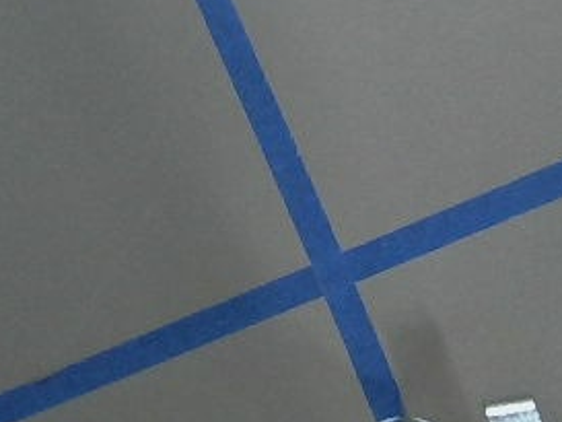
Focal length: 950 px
What's the depth of point (77, 97) in this frame, in centimeters? Tell me briefly.
The photo places point (77, 97) at a depth of 29.6 cm.
Guess how far point (36, 371) is from the lens. In centimeters, please. Tell me briefly.
The photo places point (36, 371) at a depth of 30.0 cm.
How far off is point (365, 9) from whoever took this picture, in centimeters? Tell me briefly.
The photo places point (365, 9) at a depth of 28.2 cm.
Along the viewing direction, how far away is point (521, 278), in centimeters? Tell me briefly.
The distance from the camera to point (521, 278) is 27.6 cm.
Depth of point (307, 138) from the viewer, in centimeters? Tell me briefly.
Measured from the camera, point (307, 138) is 28.5 cm away.
If you measured straight from point (233, 346) to point (163, 313) with a ruler, what would you get, in centimeters? Use a full sentence.
Measured point to point, point (233, 346) and point (163, 313) are 2.4 cm apart.
